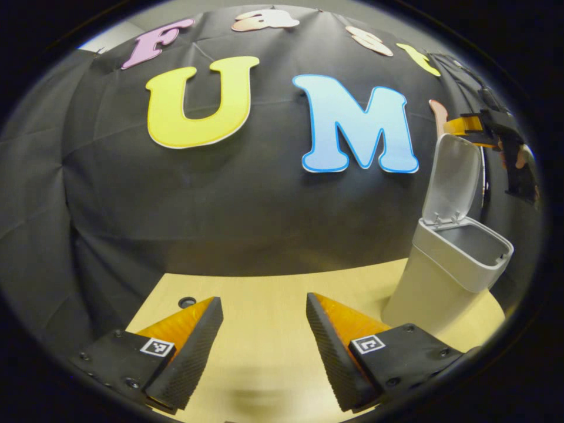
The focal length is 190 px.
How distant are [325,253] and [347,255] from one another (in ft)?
0.27

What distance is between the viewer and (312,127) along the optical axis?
43.5 cm

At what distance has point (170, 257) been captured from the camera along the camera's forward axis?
1.711 feet

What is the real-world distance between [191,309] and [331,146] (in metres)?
0.48

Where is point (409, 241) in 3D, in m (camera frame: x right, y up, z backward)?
(0.492, -0.125, -0.594)

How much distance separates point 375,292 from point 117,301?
43.14 inches

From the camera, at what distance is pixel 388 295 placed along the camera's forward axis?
0.46 m

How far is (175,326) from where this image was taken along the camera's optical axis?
0.261 ft

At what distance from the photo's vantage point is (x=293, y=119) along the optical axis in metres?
0.43

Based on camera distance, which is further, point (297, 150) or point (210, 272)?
point (210, 272)

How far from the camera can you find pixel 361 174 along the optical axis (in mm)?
488

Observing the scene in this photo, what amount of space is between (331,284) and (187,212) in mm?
501

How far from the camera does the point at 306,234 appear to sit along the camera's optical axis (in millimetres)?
535

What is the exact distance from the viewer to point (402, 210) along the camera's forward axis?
21.29 inches

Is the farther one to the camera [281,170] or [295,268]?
[295,268]

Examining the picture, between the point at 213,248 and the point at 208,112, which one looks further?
the point at 213,248

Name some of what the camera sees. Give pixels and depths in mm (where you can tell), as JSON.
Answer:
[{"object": "wooden desk", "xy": [262, 305], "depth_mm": 455}, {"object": "pale grey desktop bin", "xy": [444, 279]}]

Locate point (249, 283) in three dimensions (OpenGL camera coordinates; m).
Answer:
(-0.098, -0.259, -0.549)
